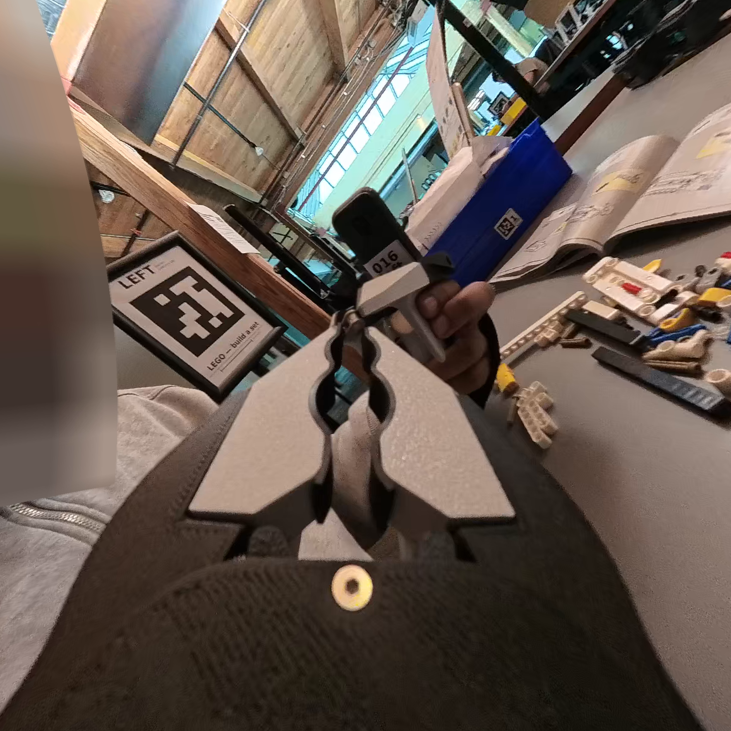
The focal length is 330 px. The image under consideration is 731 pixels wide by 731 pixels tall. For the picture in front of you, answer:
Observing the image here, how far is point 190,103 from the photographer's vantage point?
11.022ft

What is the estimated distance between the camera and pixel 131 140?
2261 mm

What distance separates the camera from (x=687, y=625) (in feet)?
0.38

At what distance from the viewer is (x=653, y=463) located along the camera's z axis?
158 mm

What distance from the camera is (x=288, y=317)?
2004 millimetres

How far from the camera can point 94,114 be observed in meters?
1.91

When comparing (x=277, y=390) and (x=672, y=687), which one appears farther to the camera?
(x=277, y=390)

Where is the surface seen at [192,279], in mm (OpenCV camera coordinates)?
(-359, -178, 667)

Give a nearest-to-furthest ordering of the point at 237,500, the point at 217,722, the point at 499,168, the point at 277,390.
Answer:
1. the point at 217,722
2. the point at 237,500
3. the point at 277,390
4. the point at 499,168

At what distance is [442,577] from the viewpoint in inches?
2.06

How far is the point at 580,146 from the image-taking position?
24.00 inches

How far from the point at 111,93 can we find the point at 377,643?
2.87 metres

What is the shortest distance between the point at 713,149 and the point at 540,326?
0.543 ft

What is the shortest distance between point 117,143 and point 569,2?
108.14 inches

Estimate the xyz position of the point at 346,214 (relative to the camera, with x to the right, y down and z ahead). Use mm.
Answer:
(-17, -125, 271)

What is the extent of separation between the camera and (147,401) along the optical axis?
0.34 metres

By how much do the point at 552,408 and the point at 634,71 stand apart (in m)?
0.65

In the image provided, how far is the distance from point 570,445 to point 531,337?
12.2 cm

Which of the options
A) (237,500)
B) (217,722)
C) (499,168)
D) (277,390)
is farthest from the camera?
(499,168)

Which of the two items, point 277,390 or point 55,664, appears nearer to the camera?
point 55,664

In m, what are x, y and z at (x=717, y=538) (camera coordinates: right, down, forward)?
(0.123, 0.061, 0.124)

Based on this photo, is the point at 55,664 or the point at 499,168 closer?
the point at 55,664

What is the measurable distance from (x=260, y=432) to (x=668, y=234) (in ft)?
1.06
